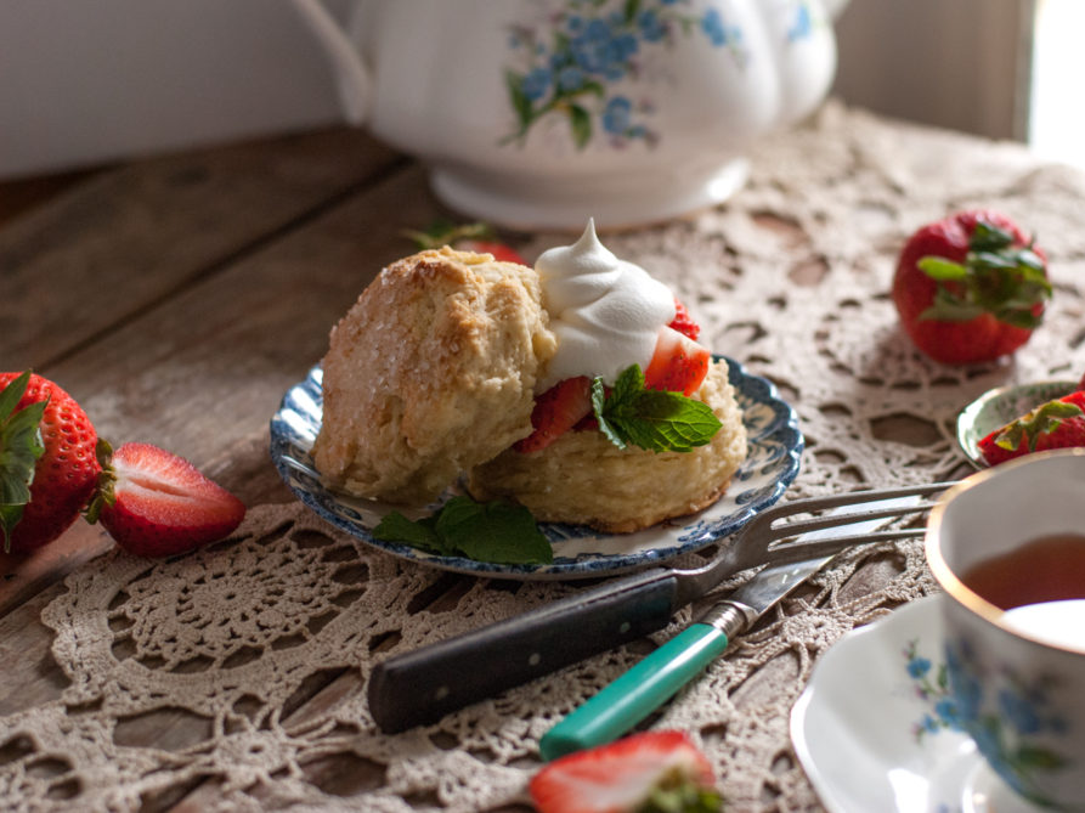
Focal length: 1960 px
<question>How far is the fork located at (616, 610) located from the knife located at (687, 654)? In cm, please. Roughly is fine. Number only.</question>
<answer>2</answer>
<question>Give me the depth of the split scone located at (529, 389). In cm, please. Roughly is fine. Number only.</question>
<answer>53</answer>
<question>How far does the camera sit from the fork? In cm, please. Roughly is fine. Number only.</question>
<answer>50</answer>
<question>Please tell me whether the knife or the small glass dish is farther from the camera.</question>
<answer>small glass dish</answer>
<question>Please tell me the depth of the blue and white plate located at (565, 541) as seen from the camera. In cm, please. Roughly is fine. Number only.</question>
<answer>55</answer>
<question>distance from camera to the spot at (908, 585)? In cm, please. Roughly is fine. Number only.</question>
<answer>54</answer>
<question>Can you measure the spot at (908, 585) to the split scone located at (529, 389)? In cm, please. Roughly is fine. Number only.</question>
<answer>12</answer>
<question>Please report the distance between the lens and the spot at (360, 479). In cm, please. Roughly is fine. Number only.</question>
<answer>55</answer>
